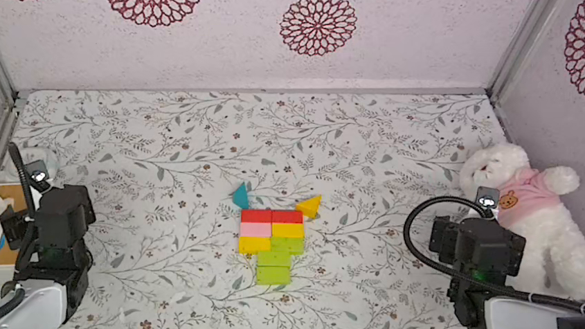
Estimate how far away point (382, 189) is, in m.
1.065
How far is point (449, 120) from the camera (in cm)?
119.0
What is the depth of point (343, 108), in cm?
121.1
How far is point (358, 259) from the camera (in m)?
0.961
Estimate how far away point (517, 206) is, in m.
0.928
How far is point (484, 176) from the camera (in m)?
0.969
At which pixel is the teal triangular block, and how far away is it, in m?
(240, 196), 1.038 m
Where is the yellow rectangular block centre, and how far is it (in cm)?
(292, 228), 99.5 cm
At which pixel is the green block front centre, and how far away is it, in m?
(268, 257), 0.952 m
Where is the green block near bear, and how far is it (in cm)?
(294, 245), 96.5 cm
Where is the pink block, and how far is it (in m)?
(256, 228), 0.991 m
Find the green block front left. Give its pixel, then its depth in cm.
(268, 273), 95.0 cm
